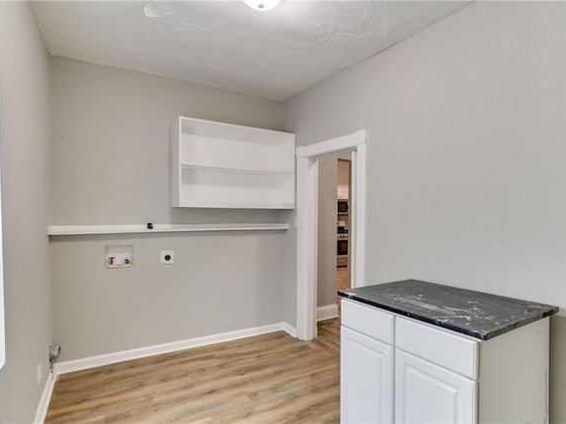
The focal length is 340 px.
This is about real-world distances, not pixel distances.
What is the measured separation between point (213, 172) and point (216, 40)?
131 cm

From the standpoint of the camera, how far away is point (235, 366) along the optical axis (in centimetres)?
289

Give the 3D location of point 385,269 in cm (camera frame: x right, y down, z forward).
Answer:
(78, 44, 255)

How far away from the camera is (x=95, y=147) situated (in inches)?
114

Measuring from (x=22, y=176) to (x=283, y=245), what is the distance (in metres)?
2.49

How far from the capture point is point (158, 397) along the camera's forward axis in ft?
7.93

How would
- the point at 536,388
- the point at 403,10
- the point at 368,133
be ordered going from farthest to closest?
1. the point at 368,133
2. the point at 403,10
3. the point at 536,388

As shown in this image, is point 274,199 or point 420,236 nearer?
point 420,236

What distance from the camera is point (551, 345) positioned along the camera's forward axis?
1.67m

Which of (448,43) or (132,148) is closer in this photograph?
(448,43)

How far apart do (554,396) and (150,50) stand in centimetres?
336

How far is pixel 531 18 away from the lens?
174cm

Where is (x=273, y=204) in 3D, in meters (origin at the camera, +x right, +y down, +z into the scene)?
(-0.10, -0.08, 3.64)

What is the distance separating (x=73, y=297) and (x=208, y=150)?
174cm

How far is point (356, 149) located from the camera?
9.39 feet

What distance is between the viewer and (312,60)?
2775 mm

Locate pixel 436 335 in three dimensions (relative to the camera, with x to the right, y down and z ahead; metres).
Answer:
(0.67, 0.54, 1.46)

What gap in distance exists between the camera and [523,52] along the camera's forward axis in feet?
5.82

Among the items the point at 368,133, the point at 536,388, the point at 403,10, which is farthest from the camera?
the point at 368,133

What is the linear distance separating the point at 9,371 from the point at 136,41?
7.26 ft

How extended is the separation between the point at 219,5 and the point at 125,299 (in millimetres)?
2479

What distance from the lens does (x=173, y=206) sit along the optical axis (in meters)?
3.17

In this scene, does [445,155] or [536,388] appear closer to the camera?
[536,388]
